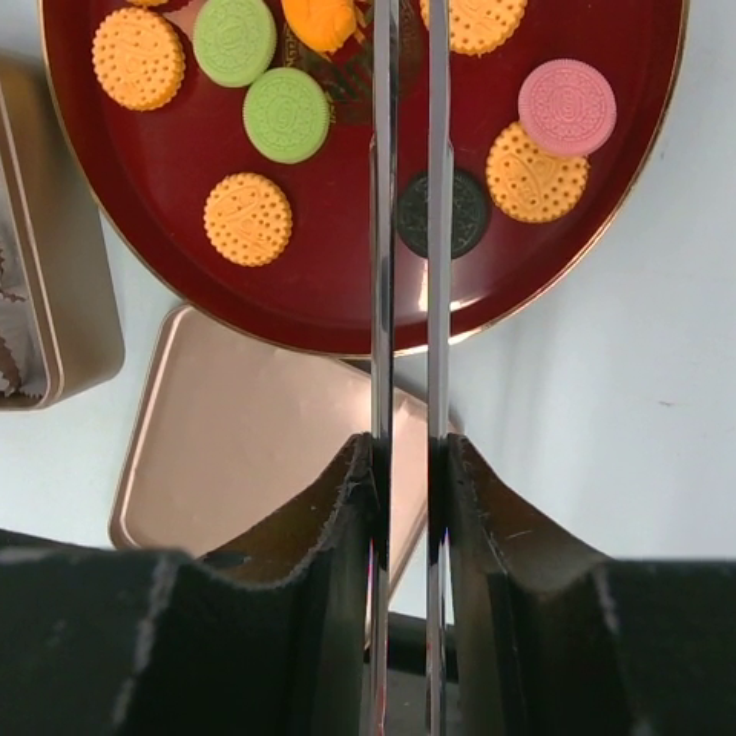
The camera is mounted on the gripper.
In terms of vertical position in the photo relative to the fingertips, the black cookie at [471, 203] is further up.
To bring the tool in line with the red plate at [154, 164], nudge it left.
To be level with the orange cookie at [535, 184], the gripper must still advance 16.5 cm.
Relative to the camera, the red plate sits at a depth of 32.2 cm.
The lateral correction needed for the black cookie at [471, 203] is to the right.
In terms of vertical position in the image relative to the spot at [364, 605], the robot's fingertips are further up.
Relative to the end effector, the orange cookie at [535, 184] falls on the right.
